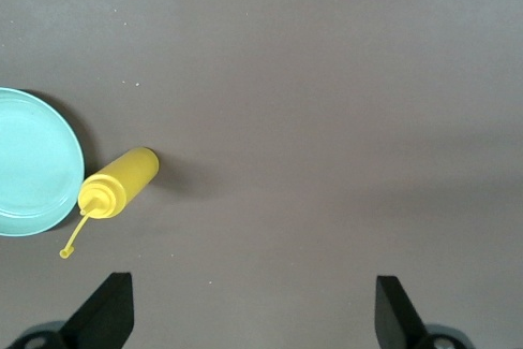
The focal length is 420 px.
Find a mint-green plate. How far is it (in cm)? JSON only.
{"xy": [10, 153], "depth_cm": 54.7}
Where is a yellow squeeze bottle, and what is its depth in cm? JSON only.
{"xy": [107, 190], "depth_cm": 41.0}
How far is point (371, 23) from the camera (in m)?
0.53
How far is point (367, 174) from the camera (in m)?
0.56
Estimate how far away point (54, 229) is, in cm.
57.3
